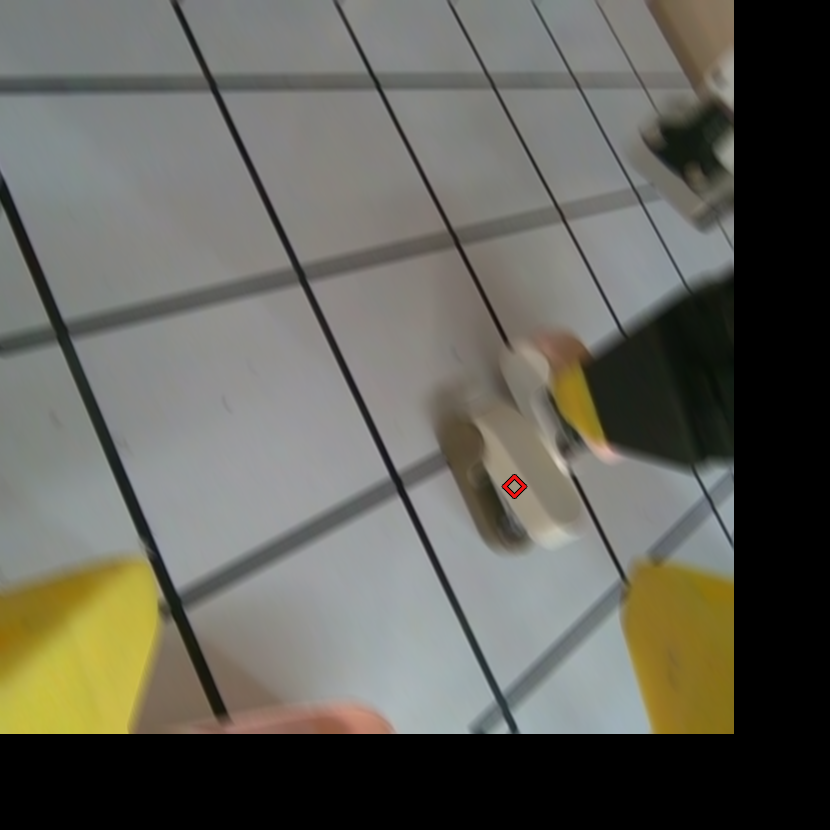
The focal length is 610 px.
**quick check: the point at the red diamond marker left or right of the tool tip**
The point at the red diamond marker? right.

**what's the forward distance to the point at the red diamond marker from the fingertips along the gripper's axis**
Around 135 millimeters forward.

